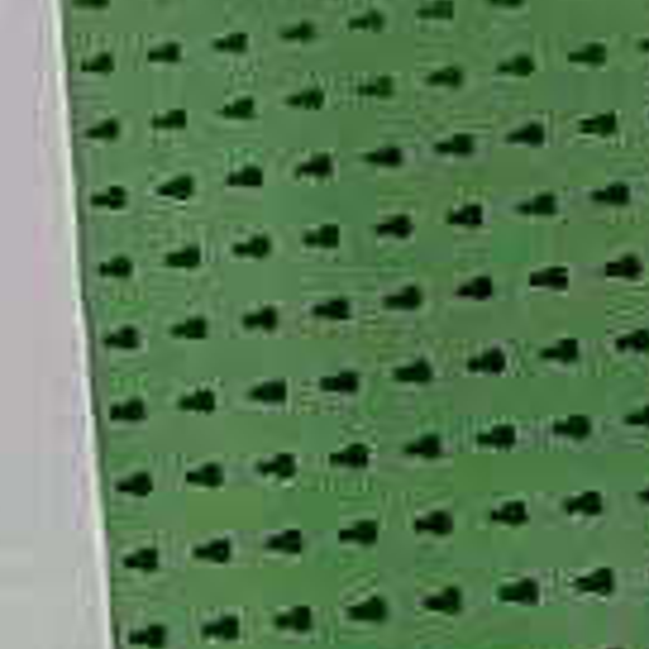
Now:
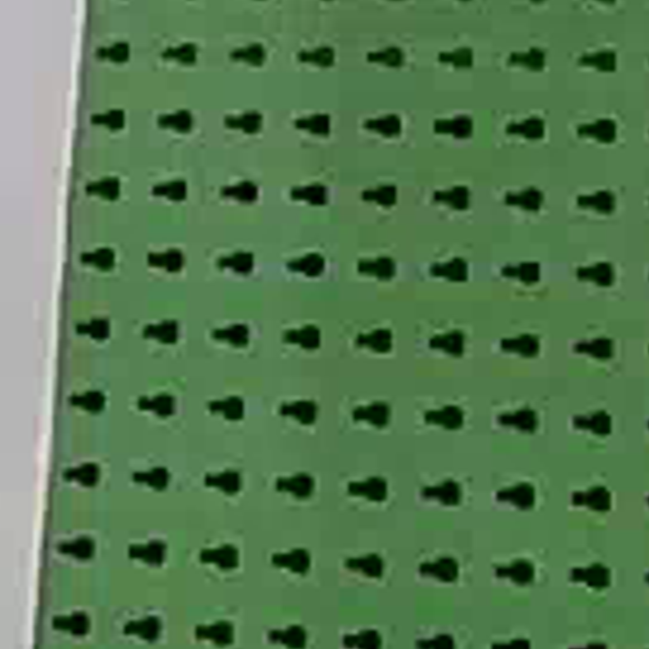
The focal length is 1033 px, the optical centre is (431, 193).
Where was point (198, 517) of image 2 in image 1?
[266, 583]
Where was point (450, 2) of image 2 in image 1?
[431, 23]
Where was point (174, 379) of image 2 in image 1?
[218, 447]
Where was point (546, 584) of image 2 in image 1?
[629, 589]
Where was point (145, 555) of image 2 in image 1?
[219, 632]
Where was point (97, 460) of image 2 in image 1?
[154, 543]
